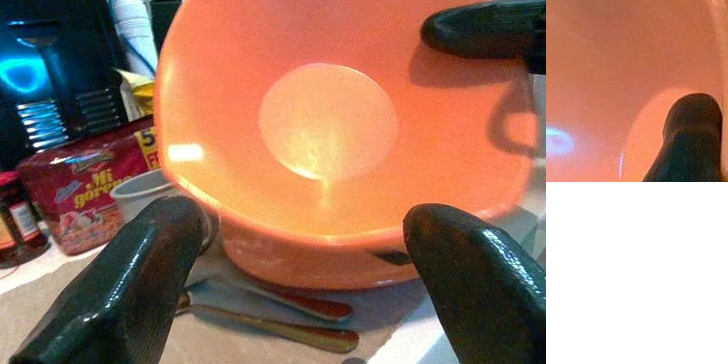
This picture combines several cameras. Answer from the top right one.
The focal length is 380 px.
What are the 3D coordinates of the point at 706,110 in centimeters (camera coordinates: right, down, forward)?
(1.5, 0.4, 7.9)

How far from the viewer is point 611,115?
0.657 feet

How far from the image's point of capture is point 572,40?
194 mm

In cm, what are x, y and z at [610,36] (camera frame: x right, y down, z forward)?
(-1.2, -2.5, 17.7)

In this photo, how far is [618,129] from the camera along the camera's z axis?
0.657ft

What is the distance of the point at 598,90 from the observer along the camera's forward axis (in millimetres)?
199

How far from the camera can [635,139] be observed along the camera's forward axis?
0.631 ft

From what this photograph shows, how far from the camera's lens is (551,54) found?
204 mm

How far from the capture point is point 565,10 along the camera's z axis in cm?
18.5

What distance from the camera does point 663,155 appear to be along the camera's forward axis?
70 mm

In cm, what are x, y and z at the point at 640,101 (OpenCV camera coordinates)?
(0.2, 0.5, 18.6)

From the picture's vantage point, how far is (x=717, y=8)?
0.08m

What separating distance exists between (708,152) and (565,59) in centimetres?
14.5
